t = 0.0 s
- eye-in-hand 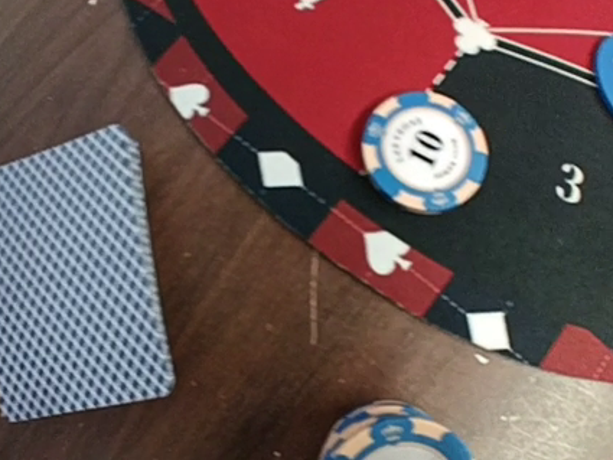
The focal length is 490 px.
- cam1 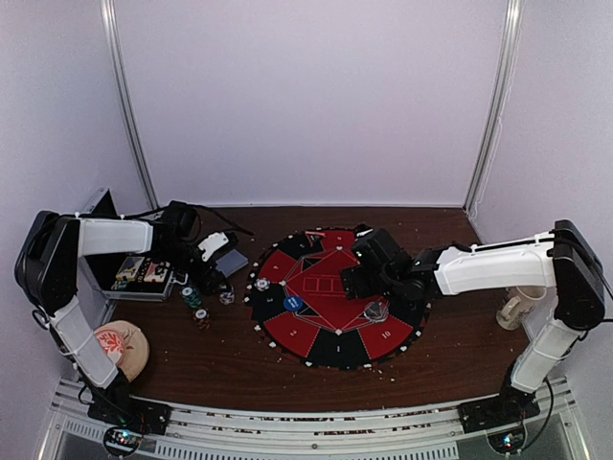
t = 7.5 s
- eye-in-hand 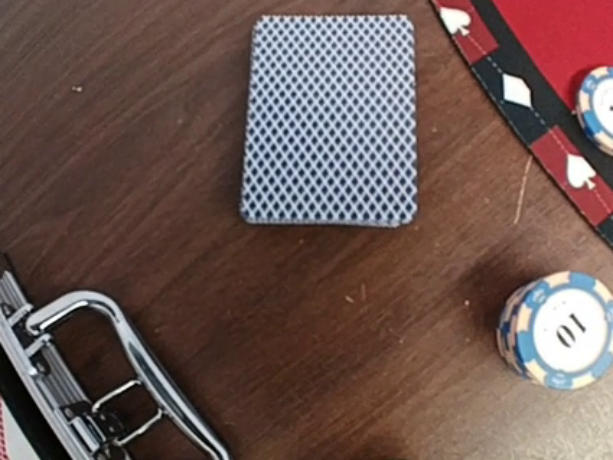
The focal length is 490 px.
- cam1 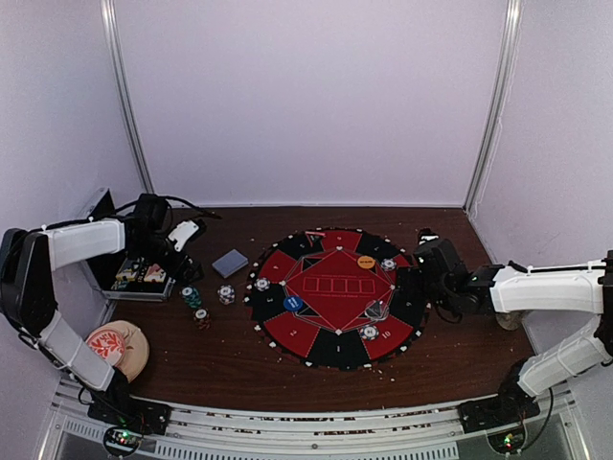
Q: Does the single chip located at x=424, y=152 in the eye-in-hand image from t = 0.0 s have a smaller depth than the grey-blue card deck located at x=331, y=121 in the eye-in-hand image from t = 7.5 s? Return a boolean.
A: True
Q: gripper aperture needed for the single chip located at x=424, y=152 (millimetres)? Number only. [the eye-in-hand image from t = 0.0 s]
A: 41
